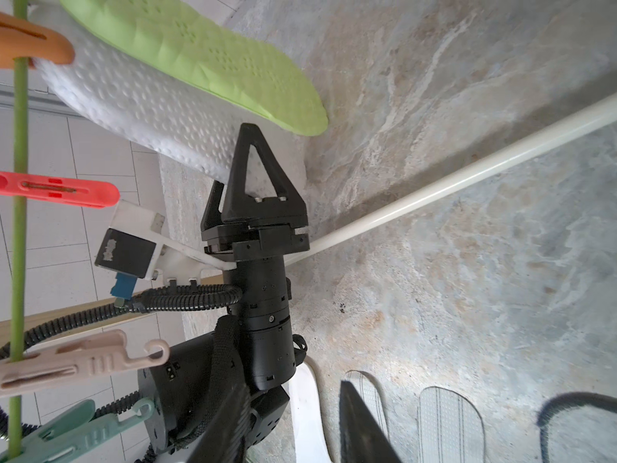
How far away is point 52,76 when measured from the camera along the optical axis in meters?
0.120

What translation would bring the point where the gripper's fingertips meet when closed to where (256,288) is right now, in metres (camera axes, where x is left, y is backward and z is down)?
(0.037, -0.115, -0.012)

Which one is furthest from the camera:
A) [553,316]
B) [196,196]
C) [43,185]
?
[196,196]

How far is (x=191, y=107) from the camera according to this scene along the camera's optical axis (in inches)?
6.62

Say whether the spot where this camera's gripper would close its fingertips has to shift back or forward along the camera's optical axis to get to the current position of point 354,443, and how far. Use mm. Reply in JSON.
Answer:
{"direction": "back", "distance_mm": 24}

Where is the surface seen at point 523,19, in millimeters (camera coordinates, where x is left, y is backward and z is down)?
(-143, -193, -132)

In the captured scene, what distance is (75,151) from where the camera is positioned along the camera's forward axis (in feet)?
1.885

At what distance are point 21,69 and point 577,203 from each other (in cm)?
31.6

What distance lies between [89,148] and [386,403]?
780 mm

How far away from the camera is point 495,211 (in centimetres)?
21.0

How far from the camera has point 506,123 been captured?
203 mm

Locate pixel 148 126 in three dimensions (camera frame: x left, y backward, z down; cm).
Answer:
(9.7, -15.3, -5.9)

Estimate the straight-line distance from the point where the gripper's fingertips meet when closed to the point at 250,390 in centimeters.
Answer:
14.3

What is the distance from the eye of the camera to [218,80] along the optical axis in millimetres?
168

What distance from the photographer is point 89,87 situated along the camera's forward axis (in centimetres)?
12.8

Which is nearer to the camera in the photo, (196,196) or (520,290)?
(520,290)

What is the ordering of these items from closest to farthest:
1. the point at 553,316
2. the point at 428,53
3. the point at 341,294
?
the point at 553,316 < the point at 428,53 < the point at 341,294

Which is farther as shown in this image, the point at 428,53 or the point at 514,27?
the point at 428,53

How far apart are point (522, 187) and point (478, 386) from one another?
155 millimetres

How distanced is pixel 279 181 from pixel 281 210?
0.071 ft

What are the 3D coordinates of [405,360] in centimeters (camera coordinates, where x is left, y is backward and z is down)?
(-9.8, -26.7, 12.3)

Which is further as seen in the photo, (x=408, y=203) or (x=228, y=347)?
(x=408, y=203)

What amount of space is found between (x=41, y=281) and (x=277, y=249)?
647 millimetres

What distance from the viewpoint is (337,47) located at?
28.7 cm

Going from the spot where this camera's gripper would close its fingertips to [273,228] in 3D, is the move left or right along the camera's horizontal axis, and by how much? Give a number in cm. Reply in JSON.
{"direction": "left", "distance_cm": 2.1}

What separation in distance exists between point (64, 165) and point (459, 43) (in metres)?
0.756

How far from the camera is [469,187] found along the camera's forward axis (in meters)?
0.220
